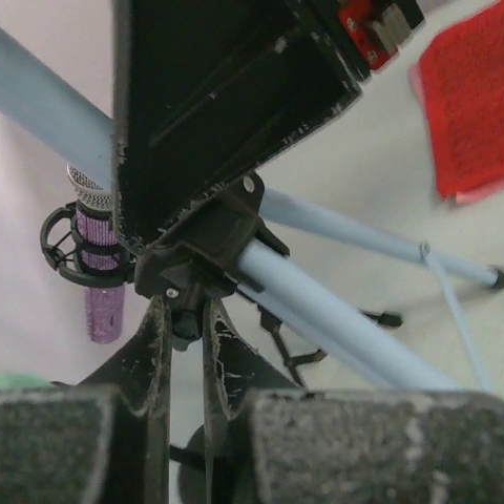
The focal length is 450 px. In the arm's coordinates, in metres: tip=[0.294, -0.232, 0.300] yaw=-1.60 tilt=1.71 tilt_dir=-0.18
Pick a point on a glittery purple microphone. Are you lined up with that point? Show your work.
Glittery purple microphone: at (105, 299)
Spot straight below the gripper: right of the picture
Gap right in the picture: about -0.185 m
Gap up in the picture: about 0.182 m
Picture right, in the arm's axes = (cos(yaw), sin(yaw)) = (cos(-1.60), sin(-1.60)) = (-0.029, -1.000)
Picture up, in the arm's axes = (-sin(yaw), cos(yaw)) = (1.000, -0.029)
Move = gap right * picture right + gap up * picture up = -0.185 * (-0.029, -1.000) + 0.182 * (1.000, -0.029) = (0.187, 0.180) m
Goal = tip + move = (0.294, -0.232) + (0.187, 0.180) = (0.481, -0.052) m
Distance to move = sqrt(0.187^2 + 0.180^2) = 0.260 m
Lined up (within 0.02 m)? 0.260 >= 0.02, so no
